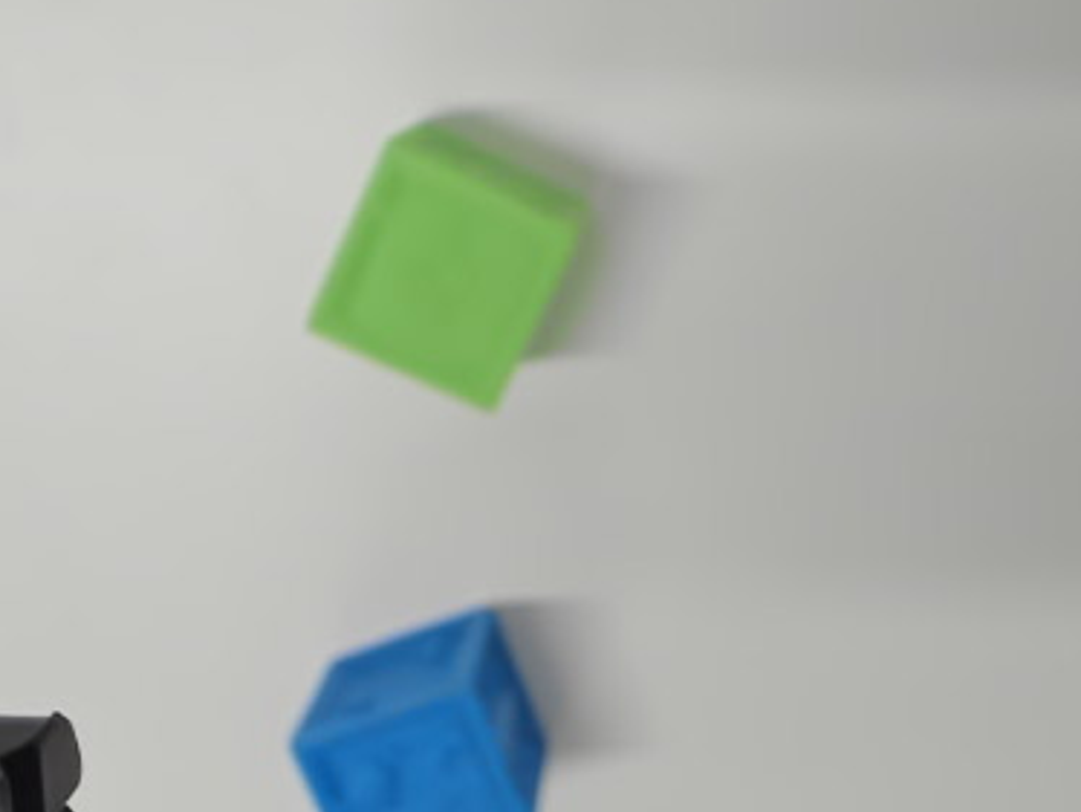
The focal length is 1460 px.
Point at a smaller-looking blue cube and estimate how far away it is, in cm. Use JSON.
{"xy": [420, 752], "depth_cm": 40.7}
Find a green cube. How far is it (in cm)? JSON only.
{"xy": [449, 264], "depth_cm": 37.5}
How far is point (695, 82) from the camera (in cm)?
41.5
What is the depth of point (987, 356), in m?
0.437
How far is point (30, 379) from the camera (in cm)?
43.2
